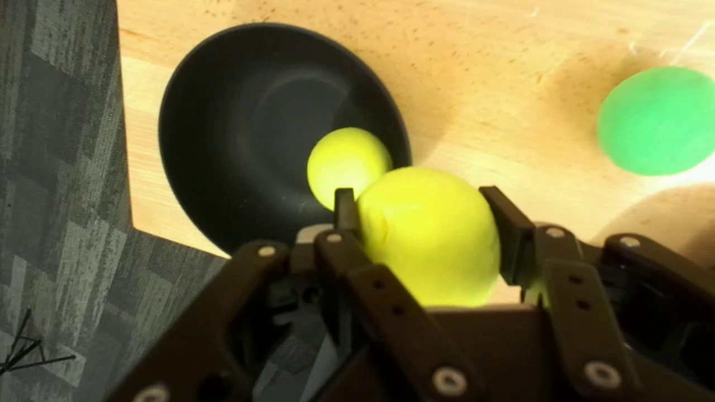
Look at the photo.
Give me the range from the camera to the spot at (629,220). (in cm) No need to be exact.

28 centimeters.

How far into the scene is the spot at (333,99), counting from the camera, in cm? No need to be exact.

Approximately 30 centimeters.

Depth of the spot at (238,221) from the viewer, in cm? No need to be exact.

Approximately 31 centimeters.

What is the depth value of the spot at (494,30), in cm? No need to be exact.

Its depth is about 26 centimeters.

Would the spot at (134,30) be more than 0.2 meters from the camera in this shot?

Yes

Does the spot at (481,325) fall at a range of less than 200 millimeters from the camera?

Yes

